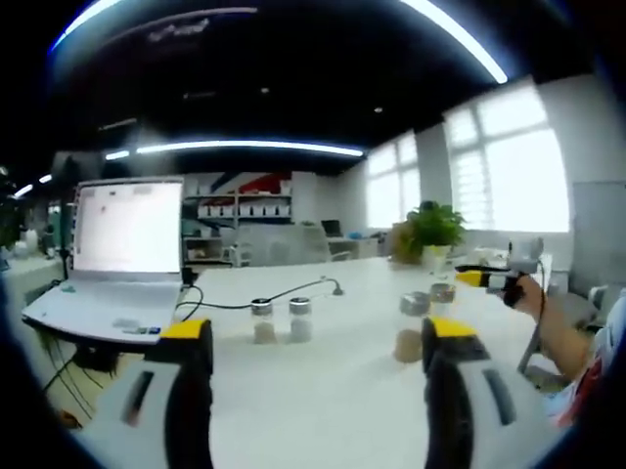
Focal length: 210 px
At what distance from the camera does the surface at <271, 198> appear (feet)? Return JSON. -> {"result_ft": 17.0}
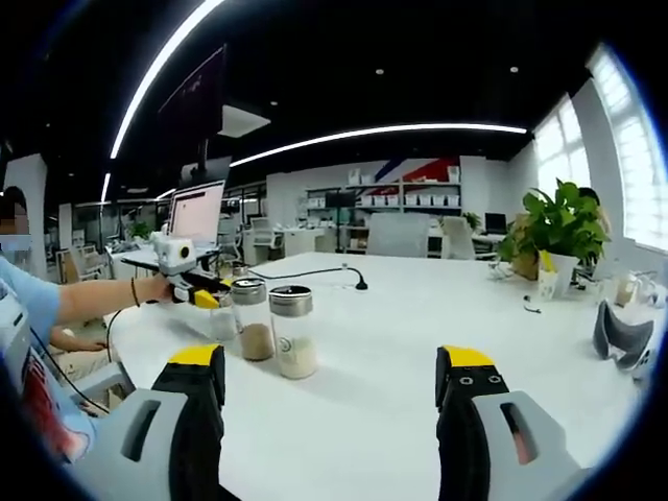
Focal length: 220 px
At what distance from the camera does the table at <397, 344> appear (feet)? Return JSON. -> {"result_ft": 1.1}
